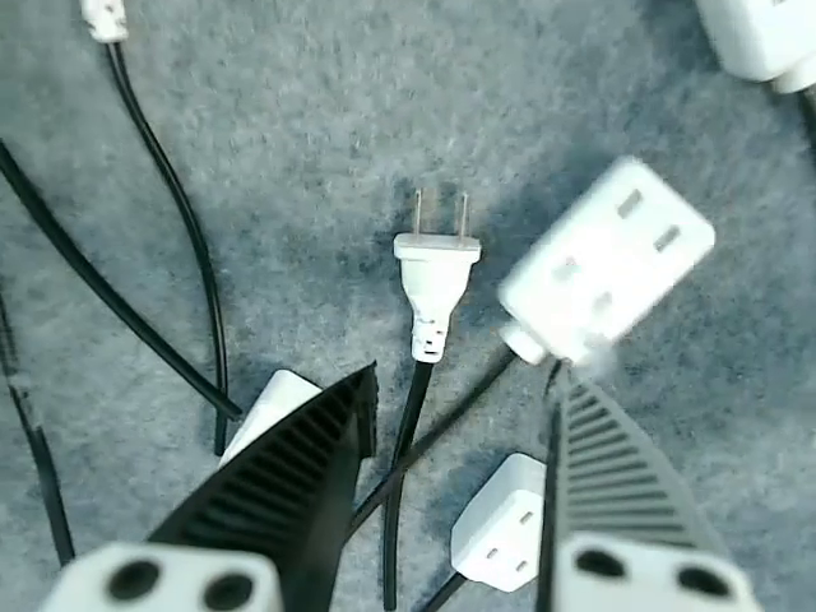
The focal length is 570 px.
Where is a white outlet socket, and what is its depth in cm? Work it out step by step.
Location: (606, 273)
Opposite edges: (516, 352), (675, 193)
Span in the image = √((675 − 516)² + (352 − 193)²) = 225 px
True span ≈ 6.2 cm
Depth = focal length × true span / span in the image = 570 × 6.2 / 225 = 15.7 cm
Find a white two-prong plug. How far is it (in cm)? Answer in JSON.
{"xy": [436, 250], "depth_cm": 16.3}
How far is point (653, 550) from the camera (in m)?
0.077
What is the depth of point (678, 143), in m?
0.160
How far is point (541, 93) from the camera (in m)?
0.156
